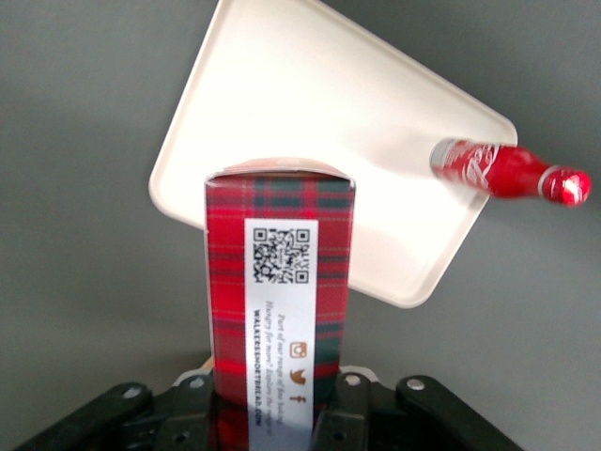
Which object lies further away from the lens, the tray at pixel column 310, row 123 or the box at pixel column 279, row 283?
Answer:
Farther: the tray
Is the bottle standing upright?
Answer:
No, it's lying down.
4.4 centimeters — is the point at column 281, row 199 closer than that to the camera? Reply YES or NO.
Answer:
NO.
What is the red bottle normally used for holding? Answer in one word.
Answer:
Drinks
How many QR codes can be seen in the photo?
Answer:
There is one QR code.
